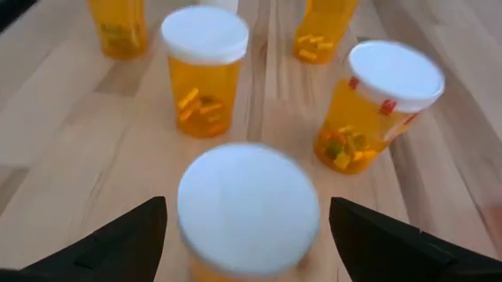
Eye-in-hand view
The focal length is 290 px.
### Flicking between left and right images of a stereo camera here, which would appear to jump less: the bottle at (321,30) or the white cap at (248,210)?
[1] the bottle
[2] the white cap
1

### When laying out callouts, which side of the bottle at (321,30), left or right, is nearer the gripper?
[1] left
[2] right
1

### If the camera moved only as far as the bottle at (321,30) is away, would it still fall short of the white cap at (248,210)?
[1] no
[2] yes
1

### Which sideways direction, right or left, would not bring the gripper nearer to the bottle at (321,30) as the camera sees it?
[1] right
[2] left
2

